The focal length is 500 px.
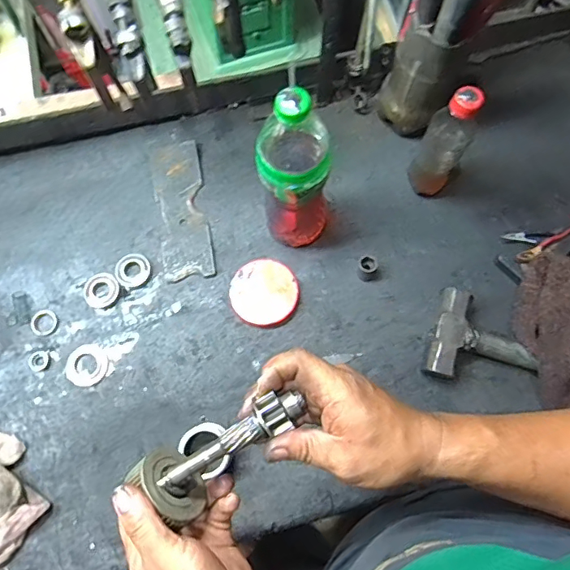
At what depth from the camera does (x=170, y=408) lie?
626mm

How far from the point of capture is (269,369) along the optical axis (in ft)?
1.238

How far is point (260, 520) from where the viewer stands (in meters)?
0.589

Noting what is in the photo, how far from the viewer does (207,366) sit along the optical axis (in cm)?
64.0

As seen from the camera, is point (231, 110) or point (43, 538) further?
point (231, 110)

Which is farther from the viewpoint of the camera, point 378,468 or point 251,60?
point 251,60

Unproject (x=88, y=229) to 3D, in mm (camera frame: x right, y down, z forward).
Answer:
(-278, -79, 703)

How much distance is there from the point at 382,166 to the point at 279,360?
0.443m

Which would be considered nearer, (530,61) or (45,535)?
(45,535)

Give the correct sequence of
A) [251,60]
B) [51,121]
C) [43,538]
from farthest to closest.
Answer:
[251,60], [51,121], [43,538]

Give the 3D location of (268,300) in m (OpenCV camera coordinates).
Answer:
(-0.022, 0.020, 0.640)

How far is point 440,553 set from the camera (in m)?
0.358

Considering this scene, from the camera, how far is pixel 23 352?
647 millimetres

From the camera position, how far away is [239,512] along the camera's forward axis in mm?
589

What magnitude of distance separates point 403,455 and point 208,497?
0.559 feet

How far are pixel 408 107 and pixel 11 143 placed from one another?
563mm

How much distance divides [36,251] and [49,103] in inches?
11.67

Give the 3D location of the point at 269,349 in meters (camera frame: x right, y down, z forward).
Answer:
(-0.020, 0.084, 0.647)

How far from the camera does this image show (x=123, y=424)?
62.5 centimetres

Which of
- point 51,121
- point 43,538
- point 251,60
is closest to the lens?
point 43,538

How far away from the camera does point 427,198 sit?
709 millimetres

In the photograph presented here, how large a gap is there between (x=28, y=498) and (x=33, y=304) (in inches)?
9.54

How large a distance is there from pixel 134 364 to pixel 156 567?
1.045 feet
